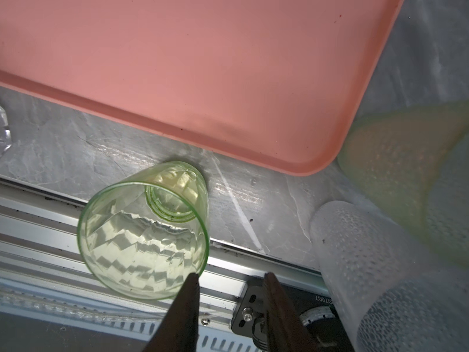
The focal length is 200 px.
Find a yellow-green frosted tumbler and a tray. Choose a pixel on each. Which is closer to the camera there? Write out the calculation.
Yellow-green frosted tumbler: at (435, 182), depth: about 8.4 cm
Tray: at (203, 77), depth: about 15.9 cm
Depths: 8.4 < 15.9
Answer: yellow-green frosted tumbler
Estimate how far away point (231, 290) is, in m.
0.223
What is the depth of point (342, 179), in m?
0.190
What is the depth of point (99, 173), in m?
0.181
